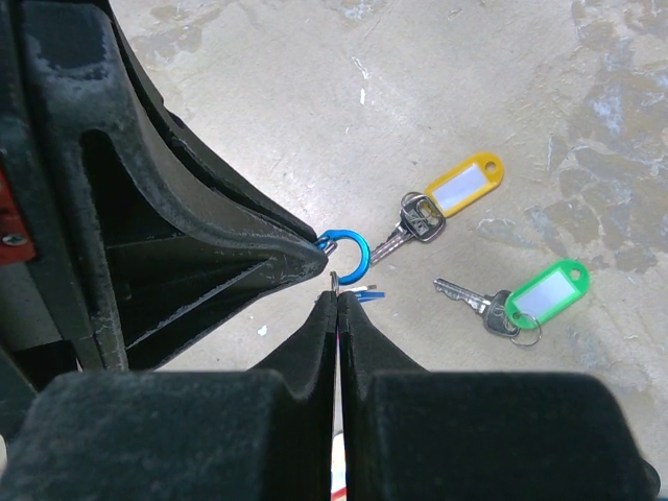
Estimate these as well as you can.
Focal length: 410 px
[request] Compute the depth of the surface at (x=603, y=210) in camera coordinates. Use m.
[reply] Approximately 0.221 metres.
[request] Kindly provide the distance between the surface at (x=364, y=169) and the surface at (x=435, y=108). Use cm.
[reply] About 5.5 centimetres.
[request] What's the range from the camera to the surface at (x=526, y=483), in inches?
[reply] That's 1.1 inches.
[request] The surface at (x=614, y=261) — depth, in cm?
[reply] 21.8 centimetres.
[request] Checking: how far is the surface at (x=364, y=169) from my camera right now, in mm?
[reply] The depth is 248 millimetres.
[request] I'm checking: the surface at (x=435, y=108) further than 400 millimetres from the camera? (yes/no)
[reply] No
